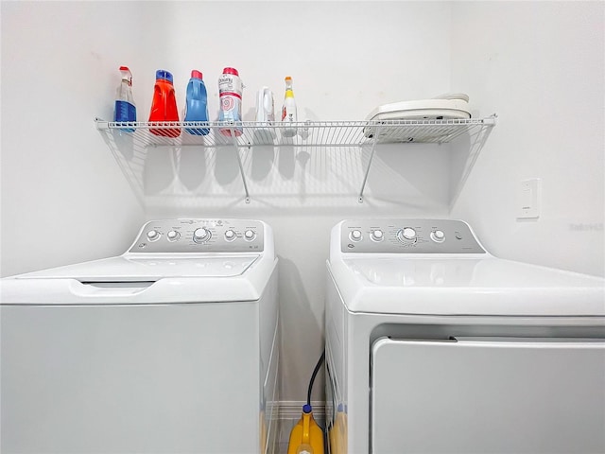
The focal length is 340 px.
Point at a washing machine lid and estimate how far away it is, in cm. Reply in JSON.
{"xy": [149, 268], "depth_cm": 92.2}
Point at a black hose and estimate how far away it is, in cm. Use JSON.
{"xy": [313, 376], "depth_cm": 138.5}
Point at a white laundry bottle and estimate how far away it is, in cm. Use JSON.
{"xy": [288, 110], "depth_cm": 124.5}
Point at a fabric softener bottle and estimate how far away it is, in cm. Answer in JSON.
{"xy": [231, 101], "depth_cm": 122.5}
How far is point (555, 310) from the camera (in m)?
0.681
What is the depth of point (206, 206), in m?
1.458
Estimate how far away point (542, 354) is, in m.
0.671
